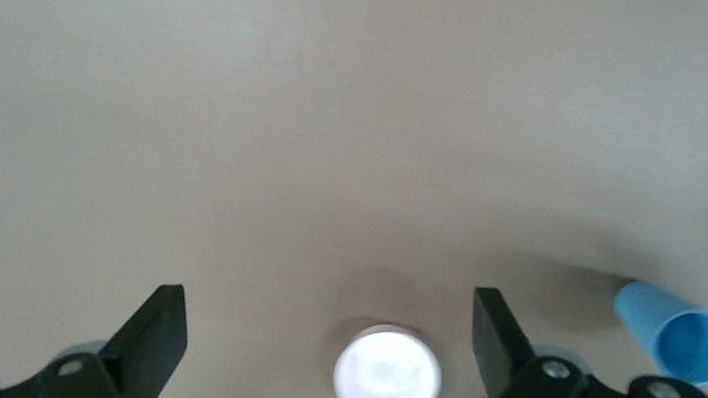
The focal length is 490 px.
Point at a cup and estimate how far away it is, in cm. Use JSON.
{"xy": [690, 341], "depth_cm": 51.7}
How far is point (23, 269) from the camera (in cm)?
62.3
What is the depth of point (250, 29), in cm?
58.2
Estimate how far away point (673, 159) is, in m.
0.58
